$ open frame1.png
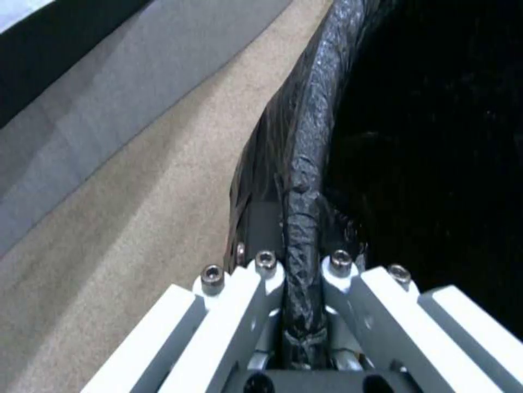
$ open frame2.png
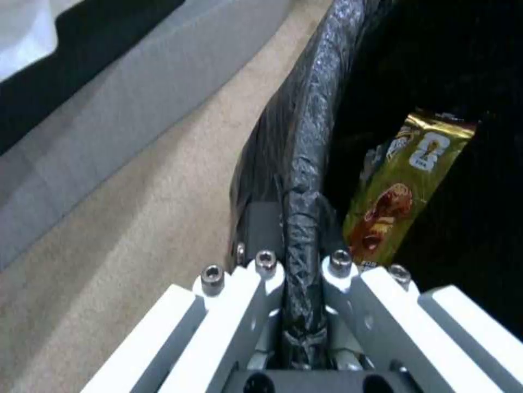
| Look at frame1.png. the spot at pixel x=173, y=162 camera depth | 0.522 meters |
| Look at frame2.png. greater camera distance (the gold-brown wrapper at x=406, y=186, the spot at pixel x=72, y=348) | the spot at pixel x=72, y=348 |
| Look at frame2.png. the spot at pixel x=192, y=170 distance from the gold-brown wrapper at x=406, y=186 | 0.446 meters |
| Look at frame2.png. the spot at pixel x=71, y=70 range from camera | 0.350 meters |
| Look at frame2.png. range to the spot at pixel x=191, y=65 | 0.586 meters |
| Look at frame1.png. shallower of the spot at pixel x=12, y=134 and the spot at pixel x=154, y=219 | the spot at pixel x=12, y=134 |
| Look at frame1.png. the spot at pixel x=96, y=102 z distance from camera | 0.425 meters |
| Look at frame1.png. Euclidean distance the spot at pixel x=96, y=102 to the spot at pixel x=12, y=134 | 0.113 meters |
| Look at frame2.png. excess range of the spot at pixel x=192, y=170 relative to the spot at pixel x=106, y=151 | 0.080 meters |
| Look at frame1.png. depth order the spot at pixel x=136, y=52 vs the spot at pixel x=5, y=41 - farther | the spot at pixel x=136, y=52 |
